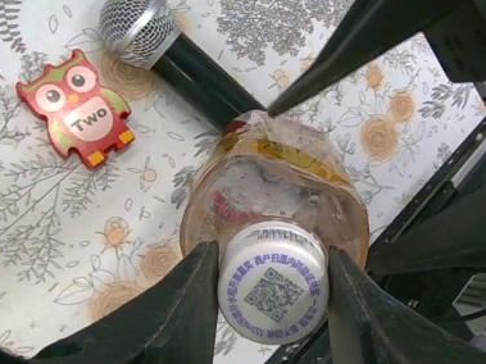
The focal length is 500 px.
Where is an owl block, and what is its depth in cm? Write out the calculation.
Pixel: (85, 113)
Opposite edges: (50, 65), (108, 150)
Apparent size = √((108 - 50)² + (150 - 65)²) = 103 px
Actual size ≈ 6.4 cm
Distance = focal length × actual size / apparent size = 500 × 6.4 / 103 = 31.1 cm
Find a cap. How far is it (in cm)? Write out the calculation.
Pixel: (272, 286)
Opposite edges: (273, 221), (273, 344)
Apparent size = 344 - 221 = 123 px
Actual size ≈ 3.4 cm
Distance = focal length × actual size / apparent size = 500 × 3.4 / 123 = 13.8 cm
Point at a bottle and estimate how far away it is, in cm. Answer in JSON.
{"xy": [276, 199], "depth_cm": 16.0}
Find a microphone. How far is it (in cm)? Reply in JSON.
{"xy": [141, 32], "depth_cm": 31.7}
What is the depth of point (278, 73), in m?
0.412
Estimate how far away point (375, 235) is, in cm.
44.6
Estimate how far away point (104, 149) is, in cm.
33.3
